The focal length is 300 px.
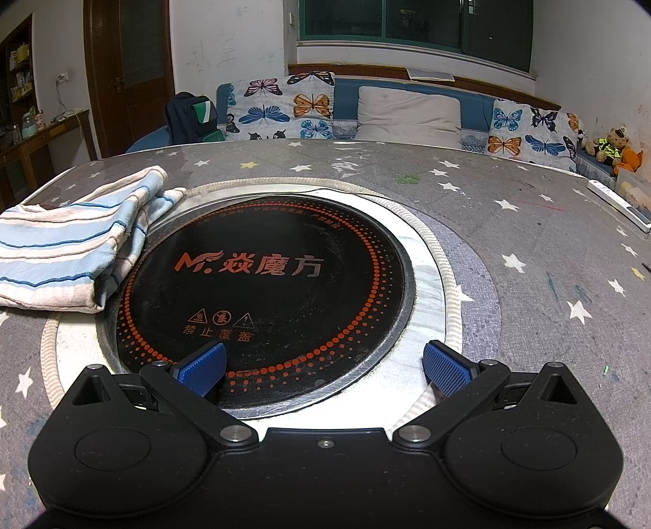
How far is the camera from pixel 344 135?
1643 mm

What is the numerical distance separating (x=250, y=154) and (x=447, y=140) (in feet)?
4.618

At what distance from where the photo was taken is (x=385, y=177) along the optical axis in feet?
1.116

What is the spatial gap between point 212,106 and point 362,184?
138.9 cm

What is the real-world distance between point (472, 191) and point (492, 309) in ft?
0.644

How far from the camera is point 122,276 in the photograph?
196mm

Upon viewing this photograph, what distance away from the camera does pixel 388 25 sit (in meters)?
1.861

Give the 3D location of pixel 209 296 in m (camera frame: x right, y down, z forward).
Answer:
(-0.078, 0.016, 0.191)

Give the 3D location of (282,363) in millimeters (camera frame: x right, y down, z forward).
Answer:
(-24, 48, 153)

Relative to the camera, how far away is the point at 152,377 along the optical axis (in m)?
0.074

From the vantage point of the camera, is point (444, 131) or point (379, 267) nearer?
point (379, 267)

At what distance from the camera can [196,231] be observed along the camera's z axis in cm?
25.6

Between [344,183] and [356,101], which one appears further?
[356,101]

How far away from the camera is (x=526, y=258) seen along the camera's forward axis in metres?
0.220

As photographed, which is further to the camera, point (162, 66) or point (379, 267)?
point (162, 66)

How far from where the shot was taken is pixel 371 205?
285 millimetres

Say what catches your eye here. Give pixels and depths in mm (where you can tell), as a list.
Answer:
- white remote (619, 204)
- round black cooktop (265, 293): 195 mm
- dark backpack (189, 118): 1164 mm

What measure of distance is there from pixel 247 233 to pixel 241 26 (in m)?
1.987
